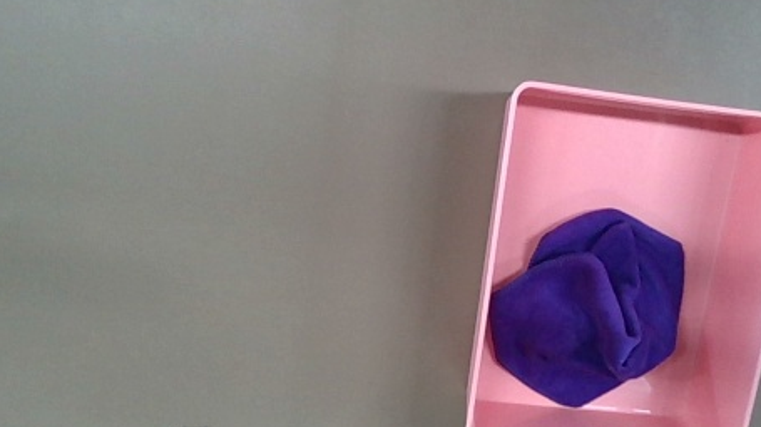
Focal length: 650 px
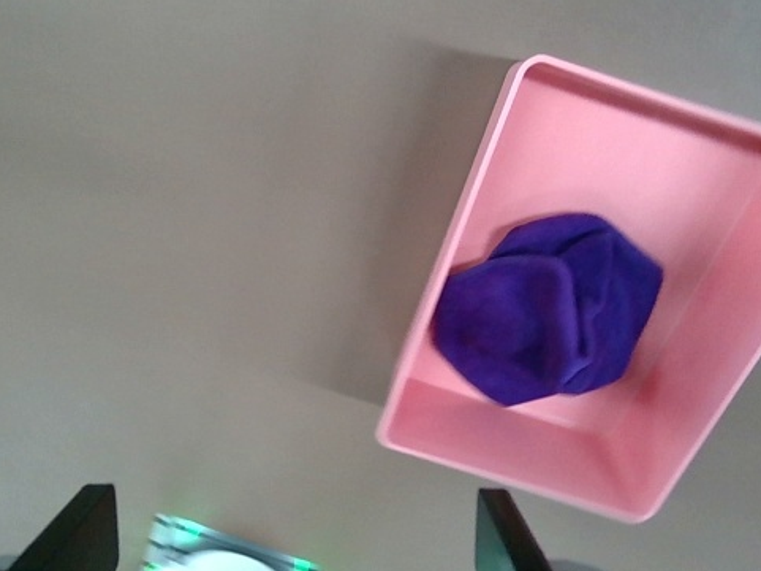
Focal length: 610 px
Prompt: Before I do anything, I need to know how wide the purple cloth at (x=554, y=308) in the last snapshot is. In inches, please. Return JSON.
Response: {"result_in": 6.2}

